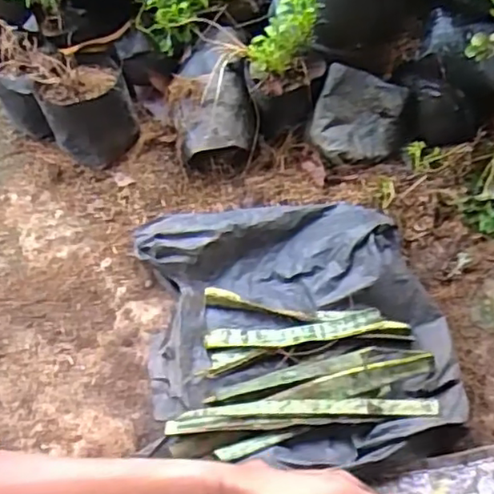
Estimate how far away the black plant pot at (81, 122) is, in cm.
75.4
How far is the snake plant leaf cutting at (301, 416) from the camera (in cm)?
54.6
